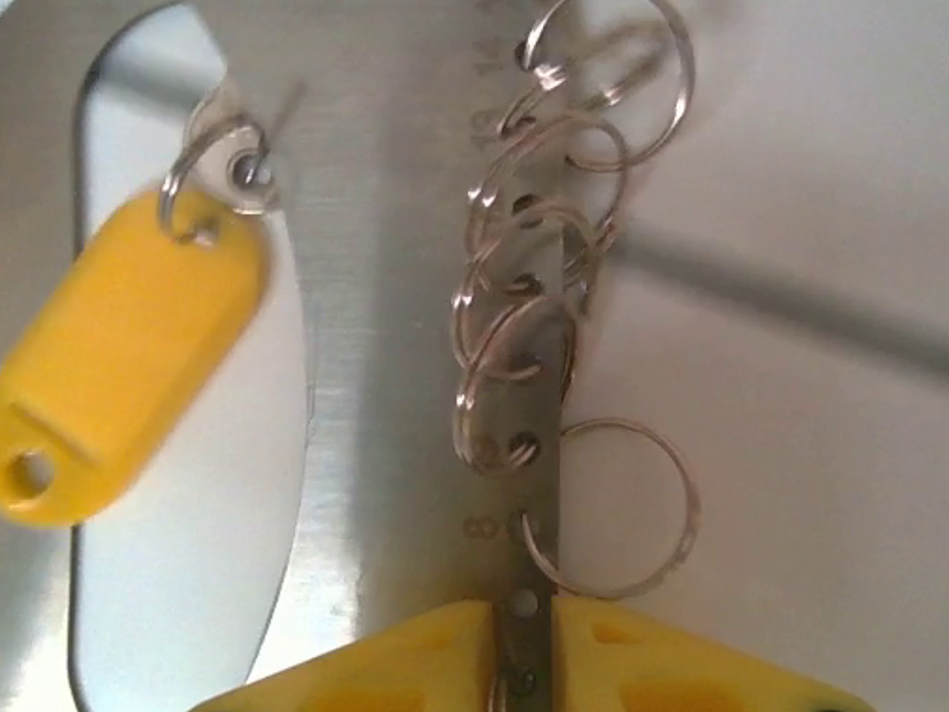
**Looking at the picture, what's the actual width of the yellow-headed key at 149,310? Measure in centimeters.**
~2.2 cm

